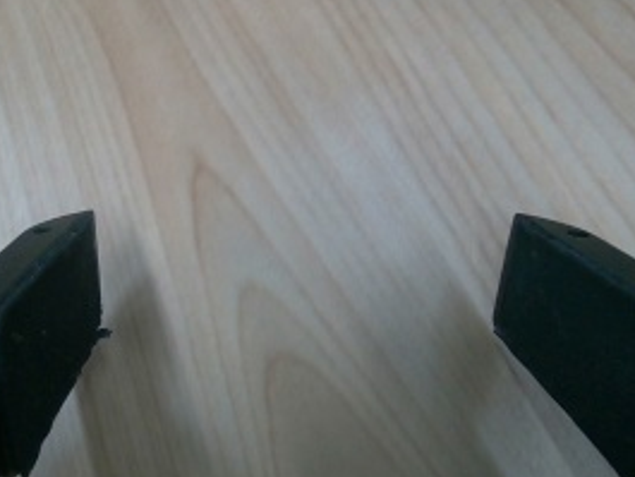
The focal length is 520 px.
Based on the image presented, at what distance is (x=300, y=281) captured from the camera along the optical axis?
111mm

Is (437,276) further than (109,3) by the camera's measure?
No

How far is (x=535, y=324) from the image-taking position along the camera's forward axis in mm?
89

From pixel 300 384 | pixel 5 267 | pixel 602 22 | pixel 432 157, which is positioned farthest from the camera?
pixel 602 22

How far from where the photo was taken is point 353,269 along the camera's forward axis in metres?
0.113

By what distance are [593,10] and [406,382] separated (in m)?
0.119

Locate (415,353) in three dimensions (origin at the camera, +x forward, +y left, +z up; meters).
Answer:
(0.108, -0.019, -0.023)

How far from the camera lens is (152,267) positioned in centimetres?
10.8

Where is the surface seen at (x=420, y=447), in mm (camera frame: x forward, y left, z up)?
(101, -19, -39)

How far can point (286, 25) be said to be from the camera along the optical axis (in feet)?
0.454

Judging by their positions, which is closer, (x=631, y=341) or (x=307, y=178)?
(x=631, y=341)

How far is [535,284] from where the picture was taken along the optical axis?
0.088 m

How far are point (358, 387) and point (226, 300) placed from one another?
0.031m

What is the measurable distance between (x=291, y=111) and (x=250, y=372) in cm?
6.3

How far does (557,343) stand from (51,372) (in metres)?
0.075

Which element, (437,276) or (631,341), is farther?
(437,276)

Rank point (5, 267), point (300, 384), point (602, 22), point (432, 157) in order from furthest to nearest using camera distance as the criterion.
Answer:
point (602, 22) → point (432, 157) → point (300, 384) → point (5, 267)

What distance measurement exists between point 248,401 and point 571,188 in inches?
3.46

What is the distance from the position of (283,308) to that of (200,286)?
0.059ft

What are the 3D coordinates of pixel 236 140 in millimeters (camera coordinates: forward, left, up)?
(122, 20, 23)

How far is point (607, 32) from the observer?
150 millimetres

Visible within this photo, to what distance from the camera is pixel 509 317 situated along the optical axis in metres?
0.106

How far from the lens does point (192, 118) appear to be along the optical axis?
0.123 metres
